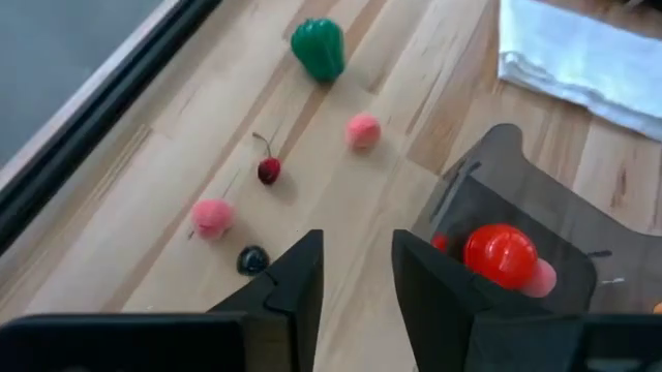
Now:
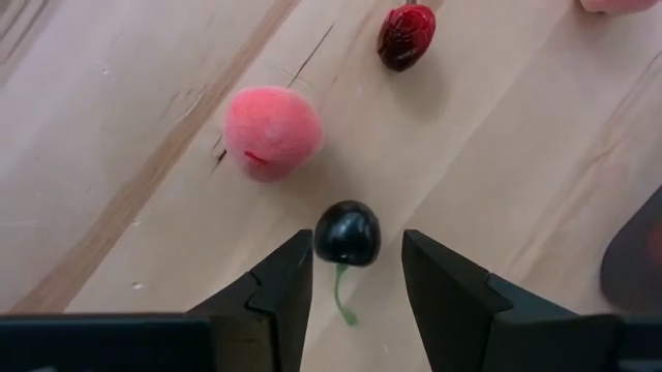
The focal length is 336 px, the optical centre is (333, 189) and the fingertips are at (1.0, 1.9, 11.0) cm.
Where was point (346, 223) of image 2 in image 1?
[249, 255]
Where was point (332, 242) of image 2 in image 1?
[243, 263]
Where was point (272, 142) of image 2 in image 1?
[210, 218]
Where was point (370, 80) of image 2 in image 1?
[259, 190]
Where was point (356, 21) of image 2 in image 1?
[249, 167]
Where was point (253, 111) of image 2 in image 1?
[202, 207]
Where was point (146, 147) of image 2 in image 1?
[156, 234]
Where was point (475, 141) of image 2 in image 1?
[315, 210]
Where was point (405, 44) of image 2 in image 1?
[267, 174]
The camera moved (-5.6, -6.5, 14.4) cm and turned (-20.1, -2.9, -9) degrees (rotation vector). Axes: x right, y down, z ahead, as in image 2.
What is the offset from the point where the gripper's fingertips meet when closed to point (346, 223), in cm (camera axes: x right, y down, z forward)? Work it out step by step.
Same point in image 1: (249, 255)
Lens distortion: small
With the camera's turn undone = (249, 255) rotated by (20.1, 2.9, 9) degrees = (267, 124)
Shift in y = 124 - 223 = -99 px
Pixels from centre = 124 - 189 = -65 px
Depth = (focal length * move down - pixels from centre * move ahead) / shift = (336 * (-6.5) - (-65) * 14.4) / (-99) = (-2184 - (-936)) / (-99) = -1248 / (-99) = 12.6 cm
Right of the camera = (x - centre x) * depth / focal length = (346 - 333) * 12.6 / 336 = 0.5 cm
Down from the camera = (y - centre y) * depth / focal length = (223 - 189) * 12.6 / 336 = 1.3 cm
Offset = (right, down, depth) - fingertips = (0.5, 1.3, 12.6) - (1.0, 1.9, 11.0) = (-0.5, -0.6, 1.6) cm
If I closed now, would that point be between the fingertips? no
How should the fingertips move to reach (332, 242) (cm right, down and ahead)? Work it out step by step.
Same point in image 1: (243, 263)
Lens distortion: small
With the camera's turn undone = (243, 263) rotated by (20.1, 2.9, 9) degrees = (261, 131)
Shift in y = 131 - 242 = -111 px
Pixels from centre = 131 - 189 = -58 px
Depth = (focal length * move down - pixels from centre * move ahead) / shift = (336 * (-6.5) - (-58) * 14.4) / (-111) = (-2184 - (-835.2)) / (-111) = -1348.8 / (-111) = 12.2 cm
Right of the camera = (x - centre x) * depth / focal length = (332 - 333) * 12.2 / 336 = 0.0 cm
Down from the camera = (y - centre y) * depth / focal length = (242 - 189) * 12.2 / 336 = 1.9 cm
Offset = (right, down, depth) - fingertips = (0.0, 1.9, 12.2) - (1.0, 1.9, 11.0) = (-1.0, 0.0, 1.2) cm
If I closed now, would that point be between the fingertips? maybe
